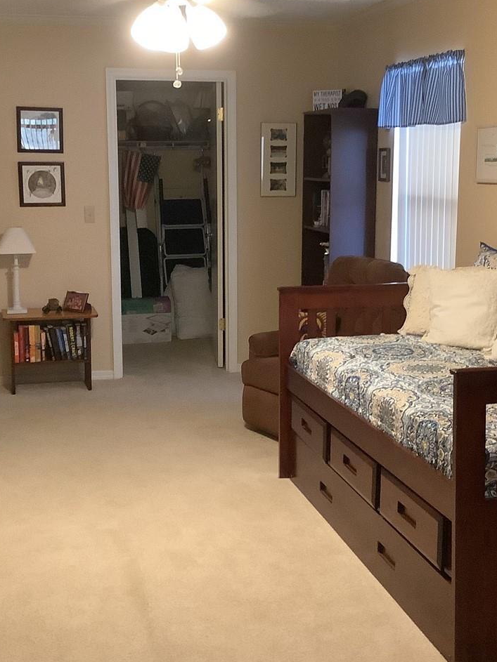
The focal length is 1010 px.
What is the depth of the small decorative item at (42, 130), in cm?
661.9
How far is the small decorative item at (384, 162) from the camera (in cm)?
616.4
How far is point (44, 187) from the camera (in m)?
6.689
